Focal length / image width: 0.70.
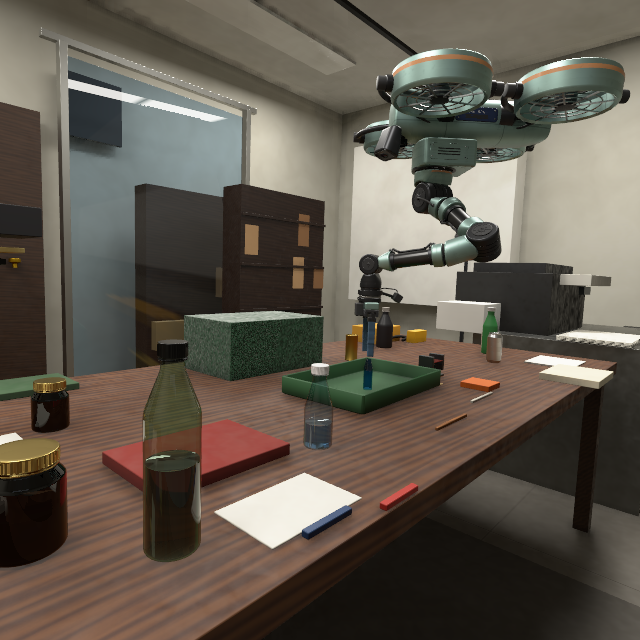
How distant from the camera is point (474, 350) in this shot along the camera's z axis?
2.153m

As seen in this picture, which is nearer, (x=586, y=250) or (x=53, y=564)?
(x=53, y=564)

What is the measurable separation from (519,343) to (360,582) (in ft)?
4.870

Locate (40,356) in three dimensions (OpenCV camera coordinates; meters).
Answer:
(-1.971, 0.257, 3.213)

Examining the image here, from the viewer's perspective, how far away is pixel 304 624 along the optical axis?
4.577 ft

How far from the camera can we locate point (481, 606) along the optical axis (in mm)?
1498

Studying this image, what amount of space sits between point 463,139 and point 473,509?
1658 mm

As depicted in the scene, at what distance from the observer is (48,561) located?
514 mm

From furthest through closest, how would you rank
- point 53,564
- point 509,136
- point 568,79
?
point 509,136 > point 568,79 > point 53,564

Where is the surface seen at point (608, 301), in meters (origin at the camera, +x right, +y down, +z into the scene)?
(2.383, -0.153, 3.764)

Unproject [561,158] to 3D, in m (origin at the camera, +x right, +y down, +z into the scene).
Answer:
(2.089, -1.397, 3.942)

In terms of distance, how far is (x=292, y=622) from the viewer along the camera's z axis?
1402 millimetres

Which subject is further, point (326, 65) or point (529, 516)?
point (326, 65)

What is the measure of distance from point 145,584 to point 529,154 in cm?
454.4

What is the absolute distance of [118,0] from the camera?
3306 millimetres

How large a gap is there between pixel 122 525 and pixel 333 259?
5152mm

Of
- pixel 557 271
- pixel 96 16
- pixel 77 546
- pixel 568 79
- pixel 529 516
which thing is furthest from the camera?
pixel 96 16

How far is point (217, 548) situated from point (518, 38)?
4.339m

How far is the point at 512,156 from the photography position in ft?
5.466

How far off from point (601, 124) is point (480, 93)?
3.419m

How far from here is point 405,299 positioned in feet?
15.626

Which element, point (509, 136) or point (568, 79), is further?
point (509, 136)

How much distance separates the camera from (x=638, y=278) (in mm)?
3620
